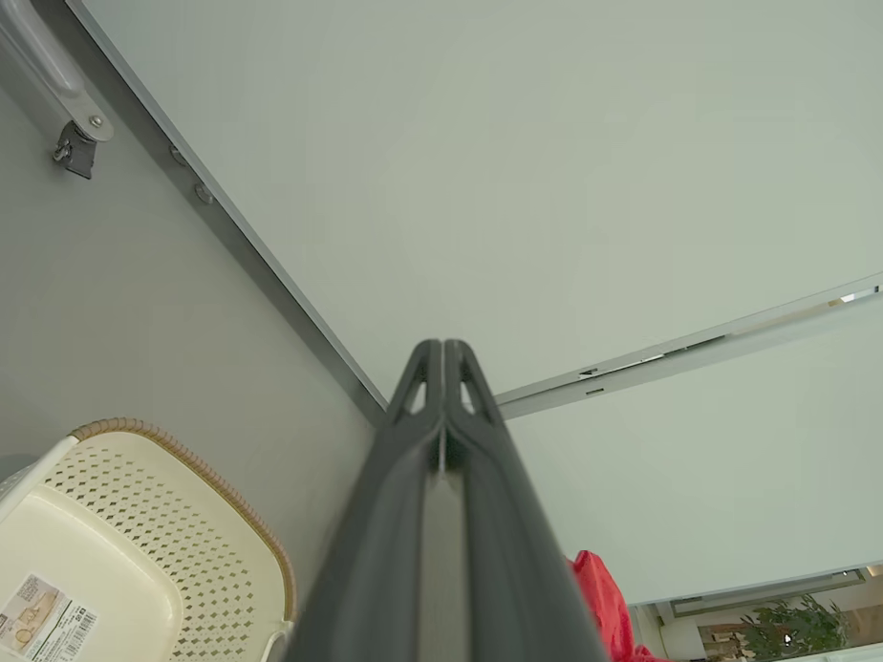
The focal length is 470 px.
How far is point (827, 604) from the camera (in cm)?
325.2
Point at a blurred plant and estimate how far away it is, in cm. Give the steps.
Location: (790, 626)
Endpoints: (743, 636), (845, 618)
Span in pixels = sqrt((845 - 743)^2 + (636 - 618)^2) = 104 px
Physical span ≈ 69.8 cm
Depth = focal length * physical span / span in pixels = 470 * 69.8 / 104 = 315.4 cm
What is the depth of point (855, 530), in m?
1.141
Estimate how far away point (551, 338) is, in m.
0.850
